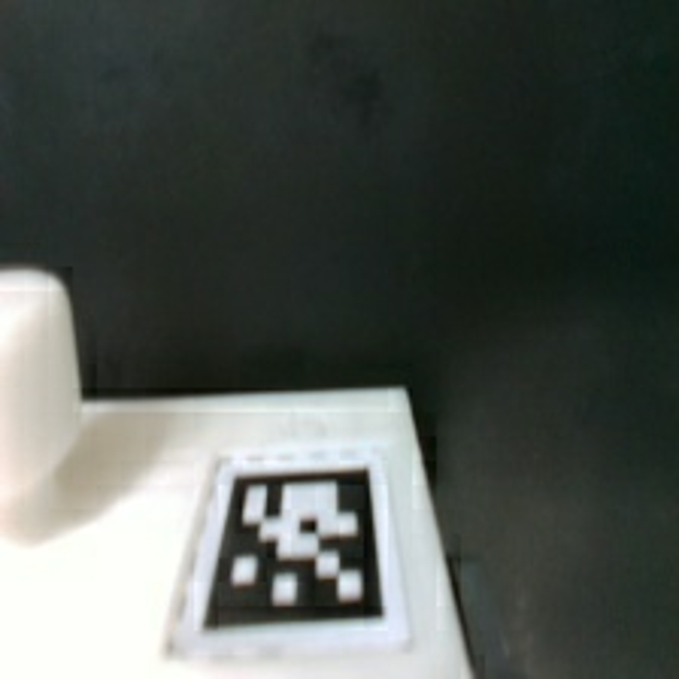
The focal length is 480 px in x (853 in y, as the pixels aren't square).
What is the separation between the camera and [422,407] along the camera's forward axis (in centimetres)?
9.4

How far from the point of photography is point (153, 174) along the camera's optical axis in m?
0.087

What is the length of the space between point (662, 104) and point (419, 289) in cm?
4.6

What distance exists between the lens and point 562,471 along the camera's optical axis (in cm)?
9.7

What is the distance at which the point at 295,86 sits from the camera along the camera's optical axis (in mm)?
84

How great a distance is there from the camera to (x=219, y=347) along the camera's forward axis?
0.092 m

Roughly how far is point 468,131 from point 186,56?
50mm

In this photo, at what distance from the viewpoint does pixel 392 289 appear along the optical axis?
0.090 m

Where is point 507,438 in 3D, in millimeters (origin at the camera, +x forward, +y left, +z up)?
(95, -33, -12)

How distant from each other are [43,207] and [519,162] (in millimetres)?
87

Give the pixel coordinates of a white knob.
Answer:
(31, 395)

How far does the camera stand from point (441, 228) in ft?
0.290

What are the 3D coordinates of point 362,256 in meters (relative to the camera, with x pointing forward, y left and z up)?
(0.089, -0.003, 0.008)

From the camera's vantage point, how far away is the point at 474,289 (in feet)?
0.297
